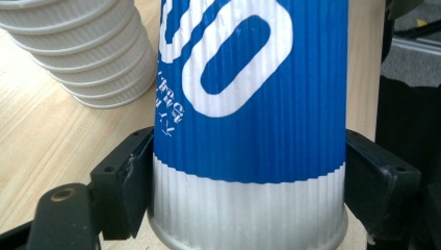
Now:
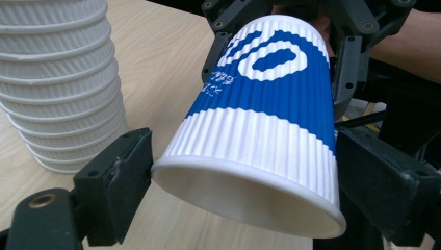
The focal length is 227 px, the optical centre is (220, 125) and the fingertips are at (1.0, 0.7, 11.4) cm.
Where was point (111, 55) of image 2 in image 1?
out of view
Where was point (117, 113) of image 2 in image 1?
[137, 37]
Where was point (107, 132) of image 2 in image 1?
[131, 62]
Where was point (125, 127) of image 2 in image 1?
[151, 54]
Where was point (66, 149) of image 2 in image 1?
[92, 84]
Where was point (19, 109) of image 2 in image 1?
[29, 42]
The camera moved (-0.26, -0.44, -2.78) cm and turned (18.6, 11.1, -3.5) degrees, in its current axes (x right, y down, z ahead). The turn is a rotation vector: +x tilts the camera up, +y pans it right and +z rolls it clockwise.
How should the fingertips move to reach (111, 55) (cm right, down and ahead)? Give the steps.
Same point in image 1: out of view, so can't triangulate
Depth ≈ 15.7 cm
Right of the camera = (x − centre x) × depth / focal length = (111 − 220) × 15.7 / 227 = -7.5 cm
Down from the camera = (y − centre y) × depth / focal length = (55 − 125) × 15.7 / 227 = -4.8 cm
Offset = (right, down, depth) − fingertips = (-7.5, -4.8, 15.7) − (1.0, 0.7, 11.4) = (-8.5, -5.5, 4.3) cm
Between the fingers? no
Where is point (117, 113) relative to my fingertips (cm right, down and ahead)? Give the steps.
Same point in image 1: (137, 37)
Lens distortion: small
Corrected for the turn = (137, 37) rotated by (-18.6, -11.1, 3.5) degrees = (95, 105)
Shift in x = 95 − 117 = -22 px
Pixels from centre = 95 − 220 = -125 px
Depth = (focal length × move right − pixels from centre × move ahead) / shift = (227 × (-0.26) − (-125) × (-2.78)) / (-22) = (-59.02 − 347.5) / (-22) = -406.52 / (-22) = 18.5 cm
Right of the camera = (x − centre x) × depth / focal length = (117 − 220) × 18.5 / 227 = -8.4 cm
Down from the camera = (y − centre y) × depth / focal length = (113 − 125) × 18.5 / 227 = -1.0 cm
Offset = (right, down, depth) − fingertips = (-8.4, -1.0, 18.5) − (1.0, 0.7, 11.4) = (-9.4, -1.7, 7.1) cm
Between the fingers? no
